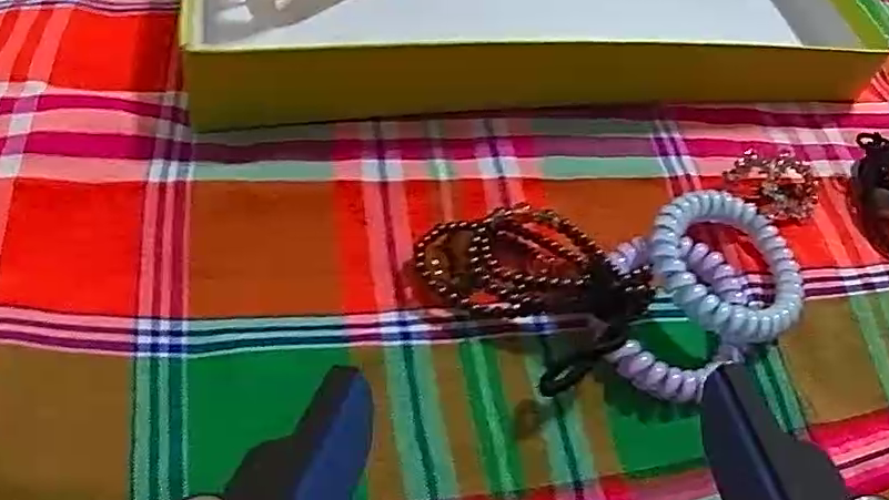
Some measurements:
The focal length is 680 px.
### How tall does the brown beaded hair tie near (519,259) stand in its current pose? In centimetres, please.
1.9 centimeters

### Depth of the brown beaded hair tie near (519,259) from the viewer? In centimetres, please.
19.2 centimeters

